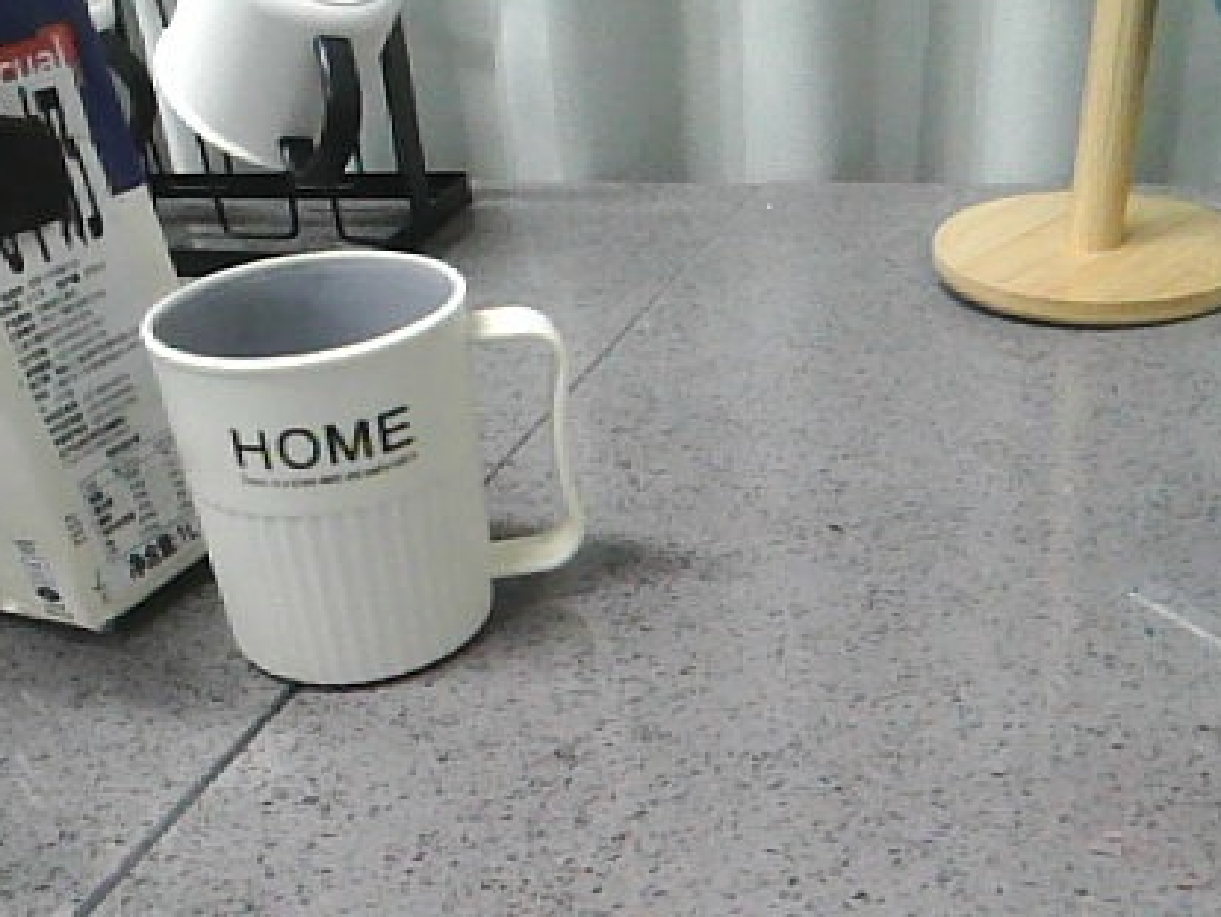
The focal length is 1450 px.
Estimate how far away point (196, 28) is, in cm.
61.5
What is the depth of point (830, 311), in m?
0.597
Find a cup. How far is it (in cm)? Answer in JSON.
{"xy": [346, 476], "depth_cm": 35.8}
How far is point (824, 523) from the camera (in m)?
0.447
